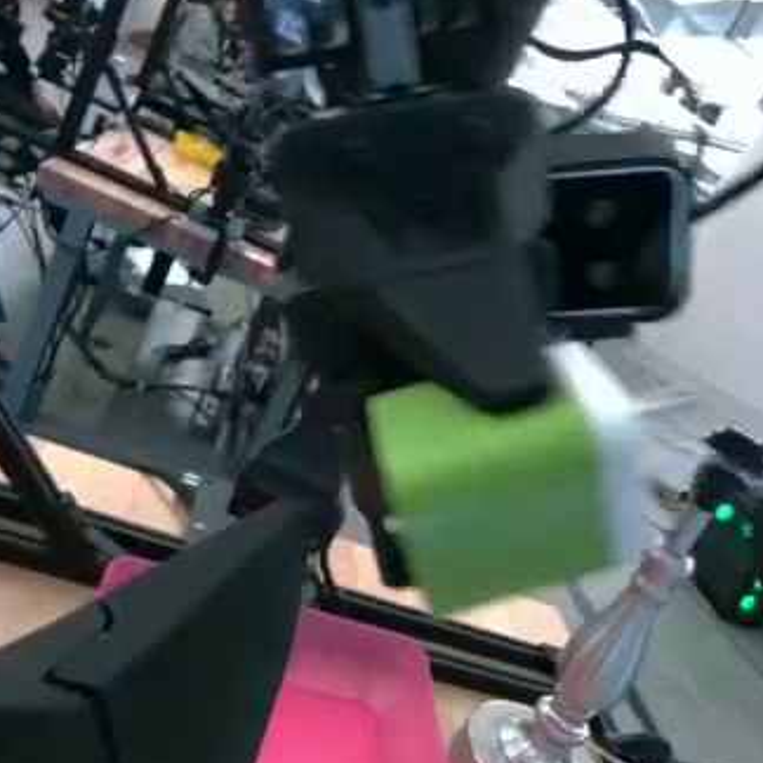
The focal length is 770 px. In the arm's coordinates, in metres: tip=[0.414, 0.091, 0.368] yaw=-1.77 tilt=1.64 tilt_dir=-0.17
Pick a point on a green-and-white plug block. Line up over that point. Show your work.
Green-and-white plug block: at (514, 488)
Going straight down, the gripper lands at: (540, 532)
Gap right in the picture ≈ -0.005 m
Gap up in the picture ≈ 0.004 m
Picture right, in the arm's axes = (cos(yaw), sin(yaw)) = (cos(-1.77), sin(-1.77)) = (-0.198, -0.980)
Picture up, in the arm's axes = (-sin(yaw), cos(yaw)) = (0.980, -0.198)
Move = gap right * picture right + gap up * picture up = -0.005 * (-0.198, -0.980) + 0.004 * (0.980, -0.198) = (0.005, 0.004) m
Goal = tip + move = (0.414, 0.091) + (0.005, 0.004) = (0.419, 0.095) m
Distance to move = sqrt(0.005^2 + 0.004^2) = 0.006 m
Lined up before moving (within 0.02 m)? 0.006 < 0.02, so yes
